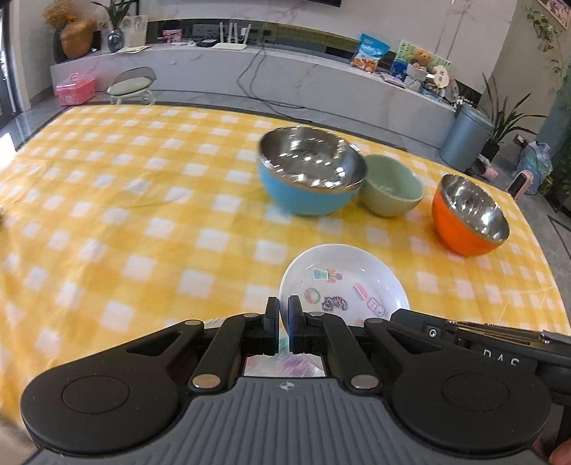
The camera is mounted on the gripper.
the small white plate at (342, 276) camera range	19.2 centimeters.
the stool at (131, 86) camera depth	107.8 centimeters.
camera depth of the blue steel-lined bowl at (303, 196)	26.3 centimeters.
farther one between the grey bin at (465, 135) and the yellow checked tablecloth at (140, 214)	The grey bin.
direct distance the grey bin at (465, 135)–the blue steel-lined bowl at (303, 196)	155.9 centimeters.
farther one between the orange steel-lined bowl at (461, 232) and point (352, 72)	Point (352, 72).
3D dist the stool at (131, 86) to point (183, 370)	149.5 centimeters.
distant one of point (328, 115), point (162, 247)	Point (328, 115).
